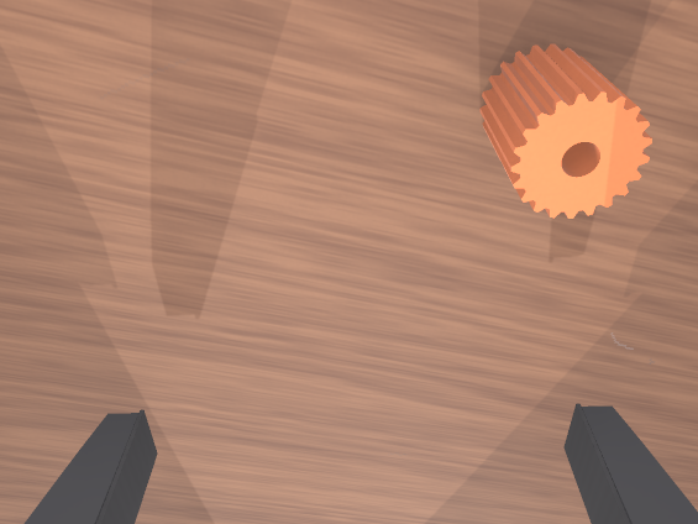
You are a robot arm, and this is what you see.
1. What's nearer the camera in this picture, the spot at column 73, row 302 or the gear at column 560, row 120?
gear at column 560, row 120
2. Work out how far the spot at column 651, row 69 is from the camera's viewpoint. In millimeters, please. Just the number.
105
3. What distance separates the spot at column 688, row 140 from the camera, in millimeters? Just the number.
113
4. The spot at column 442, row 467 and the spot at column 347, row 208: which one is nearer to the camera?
spot at column 347, row 208
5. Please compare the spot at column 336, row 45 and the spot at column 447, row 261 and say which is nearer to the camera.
spot at column 336, row 45
